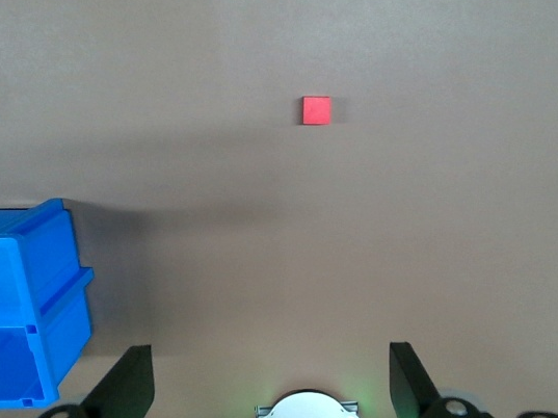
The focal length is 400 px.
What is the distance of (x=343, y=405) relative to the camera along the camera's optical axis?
0.72 m

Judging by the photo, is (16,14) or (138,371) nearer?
(138,371)

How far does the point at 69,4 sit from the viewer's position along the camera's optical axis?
527 mm

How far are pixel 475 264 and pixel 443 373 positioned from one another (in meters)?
0.21

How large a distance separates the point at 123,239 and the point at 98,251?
4.6 centimetres

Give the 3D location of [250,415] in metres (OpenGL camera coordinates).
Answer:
(-0.051, -0.377, -0.739)

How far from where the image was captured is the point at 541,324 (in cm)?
65.4

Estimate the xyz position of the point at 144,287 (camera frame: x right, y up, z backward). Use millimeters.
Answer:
(-216, -127, -660)

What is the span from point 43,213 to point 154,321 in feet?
0.80

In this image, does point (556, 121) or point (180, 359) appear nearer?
point (556, 121)

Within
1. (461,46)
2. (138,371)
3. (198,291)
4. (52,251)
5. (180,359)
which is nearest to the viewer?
(138,371)

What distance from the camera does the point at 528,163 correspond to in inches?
22.32

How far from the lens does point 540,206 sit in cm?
58.7

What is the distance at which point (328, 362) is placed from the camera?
0.69 meters

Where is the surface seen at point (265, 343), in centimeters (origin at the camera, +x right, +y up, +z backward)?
(-2.2, -22.8, -68.6)

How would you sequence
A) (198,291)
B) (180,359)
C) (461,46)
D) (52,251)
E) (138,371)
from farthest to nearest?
(180,359) → (198,291) → (52,251) → (461,46) → (138,371)

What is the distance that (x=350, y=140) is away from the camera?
56.8 cm

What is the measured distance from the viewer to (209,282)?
652 millimetres

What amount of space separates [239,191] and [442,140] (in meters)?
0.30

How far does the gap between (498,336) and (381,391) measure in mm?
223

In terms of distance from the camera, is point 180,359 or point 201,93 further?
point 180,359

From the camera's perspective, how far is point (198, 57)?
1.775 feet

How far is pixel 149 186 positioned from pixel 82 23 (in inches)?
9.11
